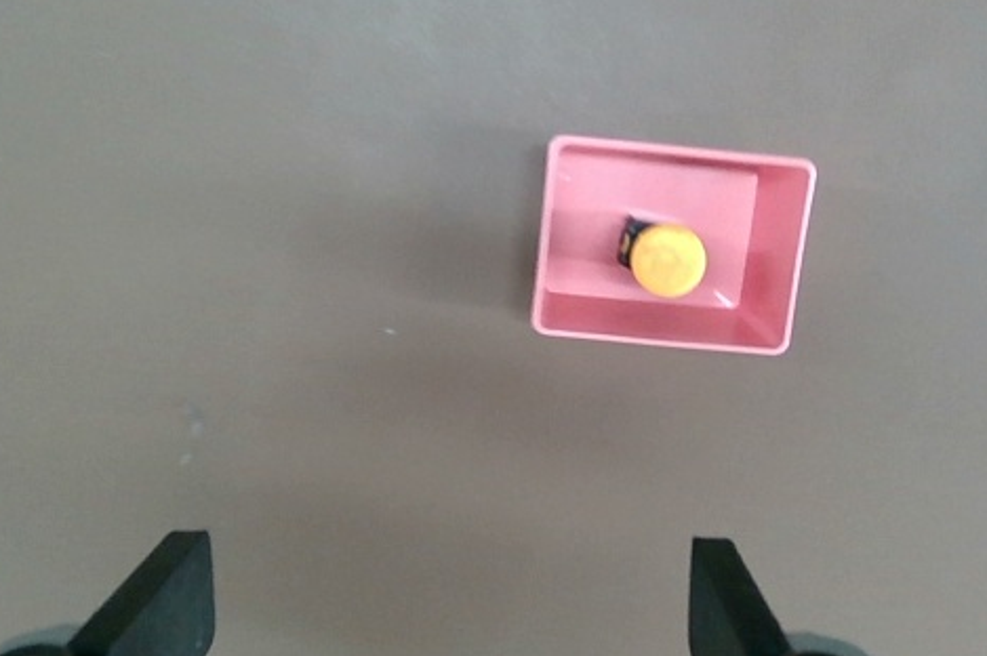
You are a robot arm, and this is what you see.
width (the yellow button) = 4.0 centimeters
